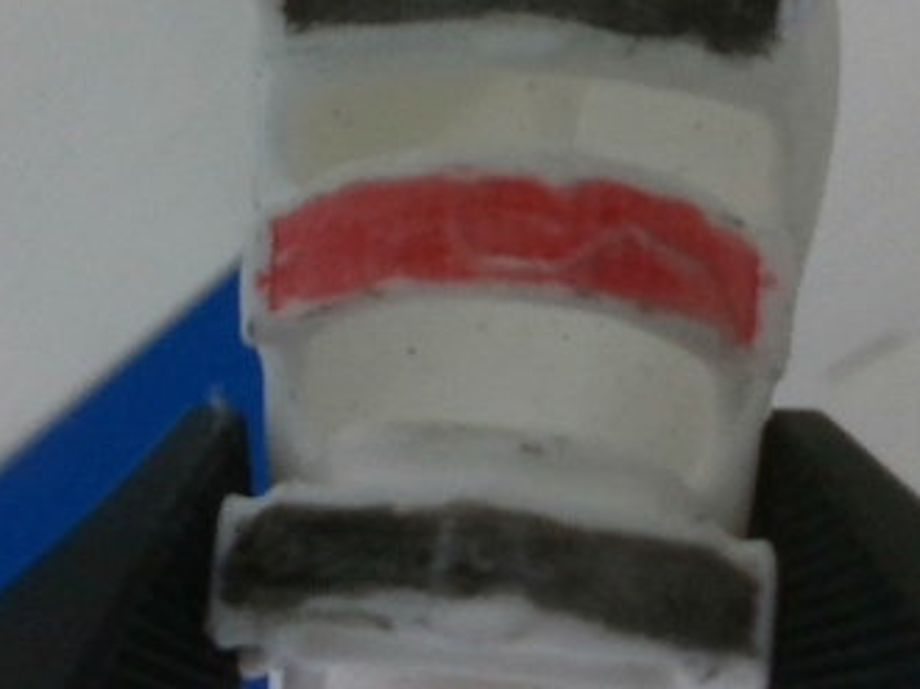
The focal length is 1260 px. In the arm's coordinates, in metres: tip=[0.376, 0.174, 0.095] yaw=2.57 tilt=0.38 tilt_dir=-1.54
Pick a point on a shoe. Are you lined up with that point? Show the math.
Shoe: pixel (511, 216)
Spot straight below the gripper: (480, 533)
Error right in the image: about 0.008 m
Error up in the image: about 0.032 m
Image right, in the arm's axes = (cos(yaw), sin(yaw)) = (cos(2.57), sin(2.57)) = (-0.841, 0.541)
Image up, in the arm's axes = (-sin(yaw), cos(yaw)) = (-0.541, -0.841)
Move = error right * image right + error up * image up = 0.008 * (-0.841, 0.541) + 0.032 * (-0.541, -0.841) = (-0.024, -0.023) m
Goal = tip + move = (0.376, 0.174) + (-0.024, -0.023) = (0.352, 0.151) m
Distance to move = sqrt((-0.024)^2 + (-0.023)^2) = 0.033 m
Lined up (within 0.02 m)? 0.033 >= 0.02, so no
